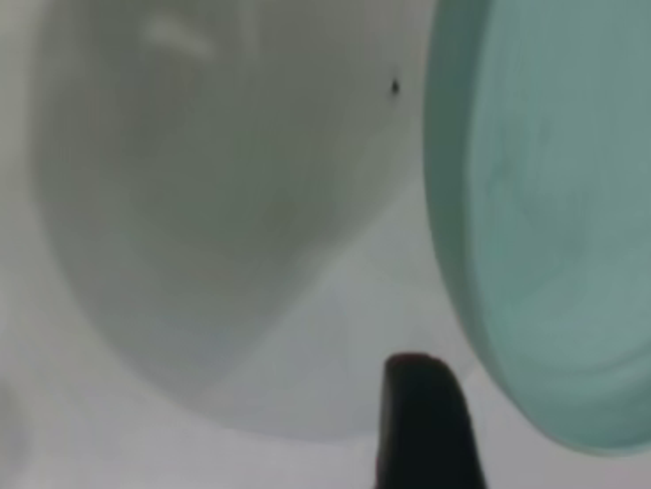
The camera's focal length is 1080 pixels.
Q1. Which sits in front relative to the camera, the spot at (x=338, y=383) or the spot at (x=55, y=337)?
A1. The spot at (x=55, y=337)

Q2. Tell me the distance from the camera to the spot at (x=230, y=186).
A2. 328mm

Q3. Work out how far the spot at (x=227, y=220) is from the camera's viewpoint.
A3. 326mm

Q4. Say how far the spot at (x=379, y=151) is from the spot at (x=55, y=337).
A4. 133mm

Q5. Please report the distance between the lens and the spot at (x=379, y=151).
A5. 367mm

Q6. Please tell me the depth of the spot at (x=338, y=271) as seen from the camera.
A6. 350mm

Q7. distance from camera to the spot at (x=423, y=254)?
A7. 375mm

